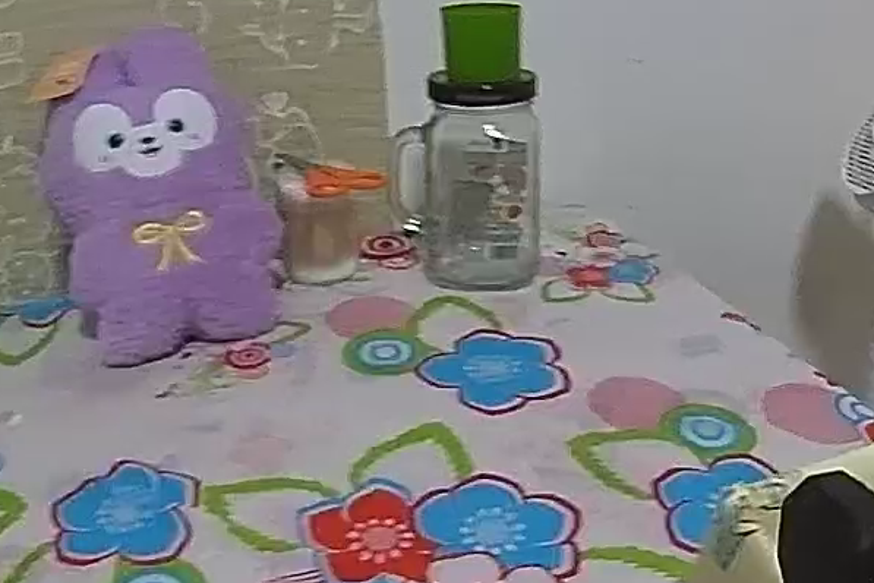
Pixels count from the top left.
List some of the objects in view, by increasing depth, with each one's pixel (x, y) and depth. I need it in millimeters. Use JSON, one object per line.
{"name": "purple plush toy", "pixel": [144, 167], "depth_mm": 523}
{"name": "glass mason jar", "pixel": [464, 180], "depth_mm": 571}
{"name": "small jar", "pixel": [319, 204], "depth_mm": 595}

